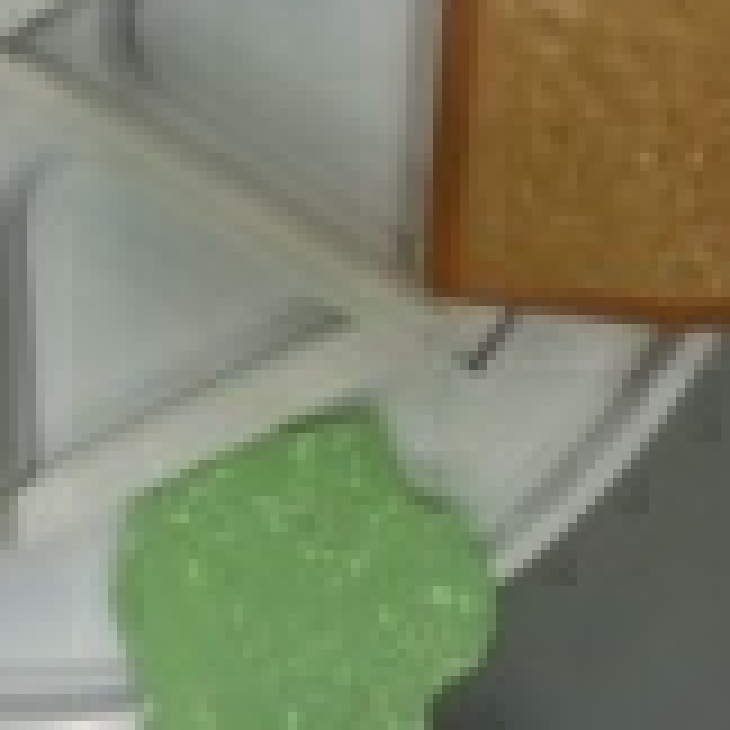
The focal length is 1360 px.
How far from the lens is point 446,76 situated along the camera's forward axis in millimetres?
212

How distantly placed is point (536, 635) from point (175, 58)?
20.2 cm

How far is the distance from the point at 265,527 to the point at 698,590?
0.154 m

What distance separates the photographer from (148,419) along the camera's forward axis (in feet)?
0.798

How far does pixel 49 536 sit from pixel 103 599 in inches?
0.81

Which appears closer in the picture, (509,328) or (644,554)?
(509,328)

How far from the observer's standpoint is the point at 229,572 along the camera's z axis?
25.2cm

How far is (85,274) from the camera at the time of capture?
0.238 meters

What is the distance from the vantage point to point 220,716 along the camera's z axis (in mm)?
257

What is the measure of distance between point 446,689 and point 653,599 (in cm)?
6.1

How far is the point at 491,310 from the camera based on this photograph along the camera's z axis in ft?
0.786

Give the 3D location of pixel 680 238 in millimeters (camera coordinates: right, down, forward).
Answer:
(49, -20, 213)

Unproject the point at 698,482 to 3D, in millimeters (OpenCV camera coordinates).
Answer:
(84, 30, 346)

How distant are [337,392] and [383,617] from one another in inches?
1.77

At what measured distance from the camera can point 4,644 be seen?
26.5 cm

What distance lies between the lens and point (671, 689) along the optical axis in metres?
0.370

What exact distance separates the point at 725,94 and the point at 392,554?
100mm

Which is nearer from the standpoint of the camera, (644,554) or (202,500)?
(202,500)

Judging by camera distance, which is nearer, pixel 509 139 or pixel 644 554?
pixel 509 139

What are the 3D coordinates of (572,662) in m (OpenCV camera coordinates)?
(0.056, 0.080, 0.367)

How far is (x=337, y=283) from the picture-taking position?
217mm
